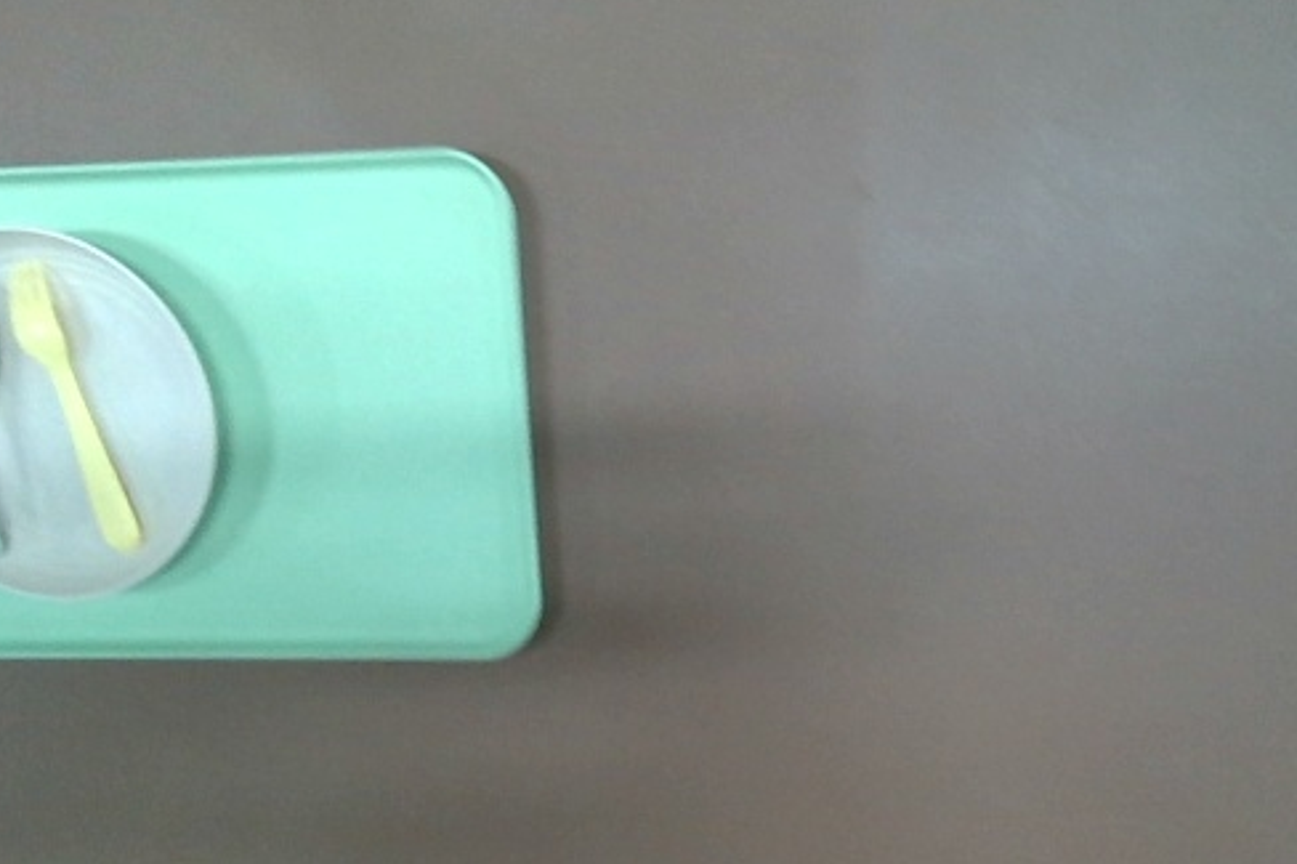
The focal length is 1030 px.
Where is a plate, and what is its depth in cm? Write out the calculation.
Pixel: (168, 405)
Opposite edges: (66, 237), (66, 596)
Apparent size = 596 - 237 = 359 px
True size ≈ 19.8 cm
Distance from the camera = focal length * true size / apparent size = 1030 * 19.8 / 359 = 56.8 cm
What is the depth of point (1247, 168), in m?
0.49
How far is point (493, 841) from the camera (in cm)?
59.8
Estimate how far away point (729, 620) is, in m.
0.56
